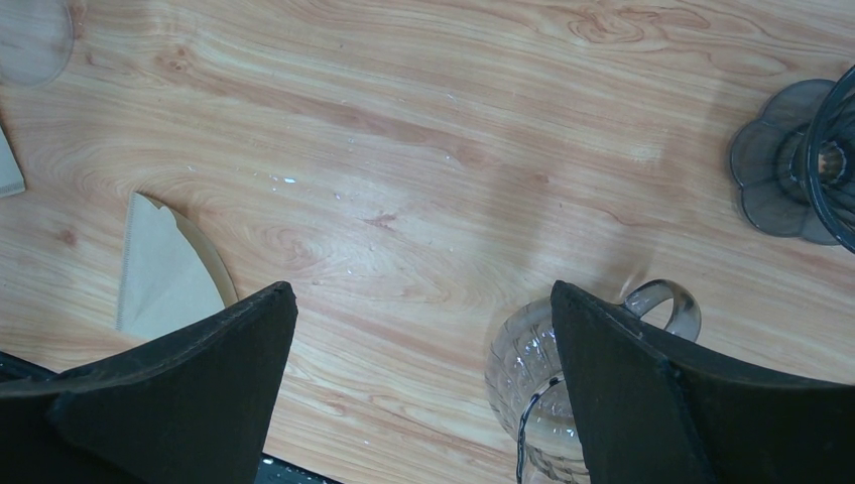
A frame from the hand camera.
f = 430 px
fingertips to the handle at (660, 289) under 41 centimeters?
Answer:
yes
